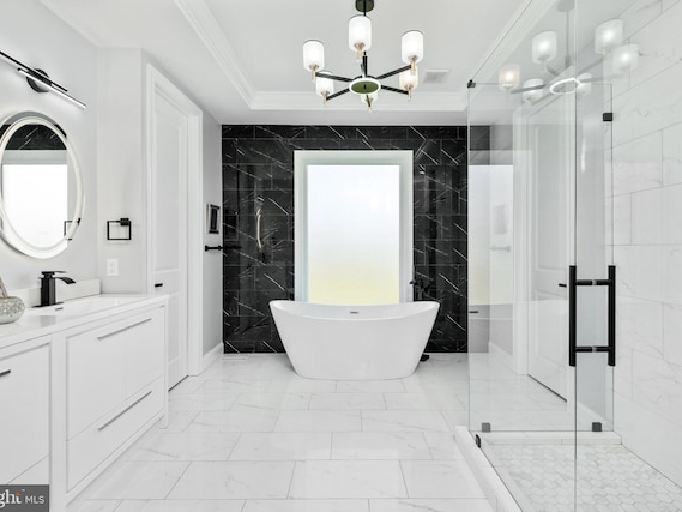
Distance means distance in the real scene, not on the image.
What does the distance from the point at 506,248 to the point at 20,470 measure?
222 cm

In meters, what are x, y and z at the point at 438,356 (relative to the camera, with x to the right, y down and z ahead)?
(1.06, 1.10, 4.34)

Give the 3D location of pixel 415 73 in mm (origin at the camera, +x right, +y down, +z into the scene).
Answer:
(457, -1117, 2445)

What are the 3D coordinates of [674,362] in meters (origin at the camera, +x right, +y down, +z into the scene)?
(1.25, 0.40, 1.47)

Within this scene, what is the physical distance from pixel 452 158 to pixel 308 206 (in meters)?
1.71

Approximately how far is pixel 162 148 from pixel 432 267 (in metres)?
2.94

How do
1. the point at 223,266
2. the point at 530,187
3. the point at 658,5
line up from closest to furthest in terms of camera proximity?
the point at 658,5
the point at 530,187
the point at 223,266

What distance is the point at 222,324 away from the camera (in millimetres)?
4497

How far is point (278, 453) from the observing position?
229 cm

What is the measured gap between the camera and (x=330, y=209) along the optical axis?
459 cm

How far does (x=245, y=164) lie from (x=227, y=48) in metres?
1.58

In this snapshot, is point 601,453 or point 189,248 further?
point 189,248

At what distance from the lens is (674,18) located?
1.41 meters

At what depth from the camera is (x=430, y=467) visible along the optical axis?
214cm

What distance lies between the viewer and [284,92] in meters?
3.91

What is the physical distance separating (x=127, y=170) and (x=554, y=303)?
8.69 ft

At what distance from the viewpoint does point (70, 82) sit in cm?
248

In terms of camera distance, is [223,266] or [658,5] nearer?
[658,5]

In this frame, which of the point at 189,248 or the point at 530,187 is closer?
the point at 530,187

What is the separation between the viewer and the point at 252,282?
451cm

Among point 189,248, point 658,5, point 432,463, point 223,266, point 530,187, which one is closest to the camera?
point 658,5

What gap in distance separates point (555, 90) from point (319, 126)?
10.4 feet

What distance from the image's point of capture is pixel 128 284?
2.71 m
